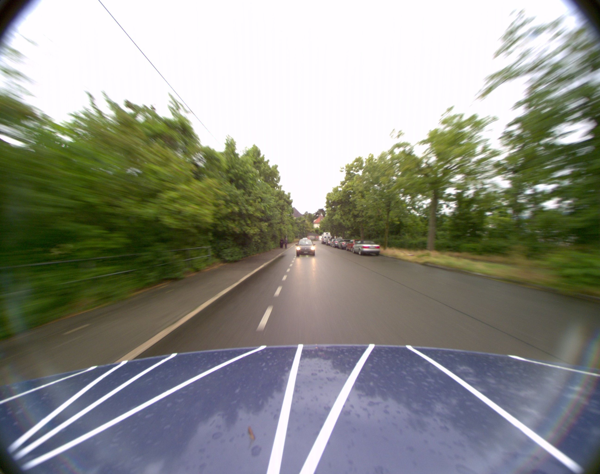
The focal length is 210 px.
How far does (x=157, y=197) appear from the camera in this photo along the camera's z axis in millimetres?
6282

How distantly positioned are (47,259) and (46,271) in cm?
70

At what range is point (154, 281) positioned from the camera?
6749 mm

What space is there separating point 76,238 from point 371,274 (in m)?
9.06

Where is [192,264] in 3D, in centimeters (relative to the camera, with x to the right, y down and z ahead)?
(-470, 111, 914)

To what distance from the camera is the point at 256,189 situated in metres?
13.7

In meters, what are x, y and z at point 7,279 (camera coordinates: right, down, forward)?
(-4.74, 0.64, 3.40)

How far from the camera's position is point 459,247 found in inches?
622

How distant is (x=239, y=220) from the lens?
12.5 metres

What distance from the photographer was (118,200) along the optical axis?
5.14 meters

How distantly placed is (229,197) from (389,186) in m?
12.6

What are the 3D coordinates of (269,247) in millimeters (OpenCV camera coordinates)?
(-3793, 954, 25026)

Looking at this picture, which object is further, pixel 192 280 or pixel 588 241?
pixel 588 241

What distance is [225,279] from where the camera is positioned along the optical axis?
337 inches

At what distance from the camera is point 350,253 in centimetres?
2144

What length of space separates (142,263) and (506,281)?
11.7 metres

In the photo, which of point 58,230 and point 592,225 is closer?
point 58,230

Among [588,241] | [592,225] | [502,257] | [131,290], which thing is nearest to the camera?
[131,290]

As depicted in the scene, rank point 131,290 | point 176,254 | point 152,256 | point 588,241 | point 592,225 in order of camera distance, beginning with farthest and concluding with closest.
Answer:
point 588,241
point 592,225
point 176,254
point 152,256
point 131,290

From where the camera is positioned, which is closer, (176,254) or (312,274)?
(176,254)

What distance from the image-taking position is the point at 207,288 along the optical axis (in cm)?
695

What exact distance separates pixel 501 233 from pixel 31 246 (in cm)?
2267

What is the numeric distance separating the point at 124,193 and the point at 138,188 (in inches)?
16.5
